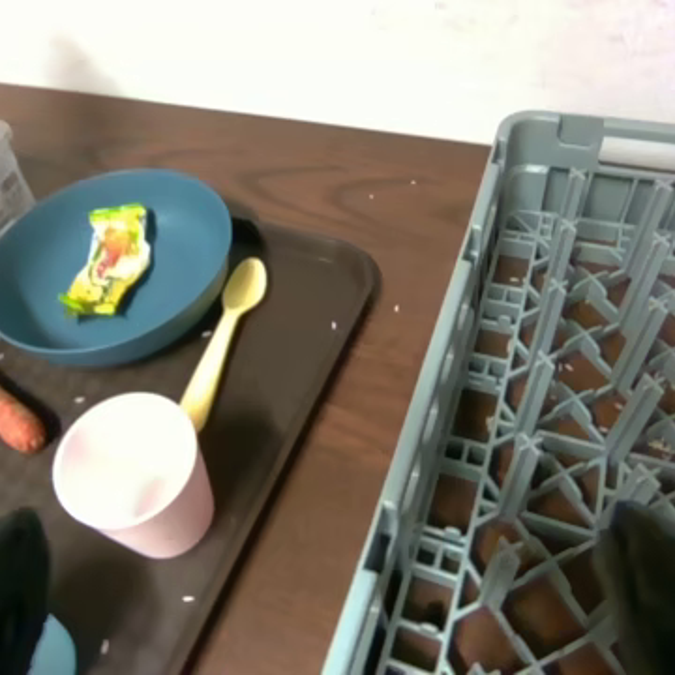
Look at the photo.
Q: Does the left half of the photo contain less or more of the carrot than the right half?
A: more
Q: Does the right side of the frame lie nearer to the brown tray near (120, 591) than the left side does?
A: no
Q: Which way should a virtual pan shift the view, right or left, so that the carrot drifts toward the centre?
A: left
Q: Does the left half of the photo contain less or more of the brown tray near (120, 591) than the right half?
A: more
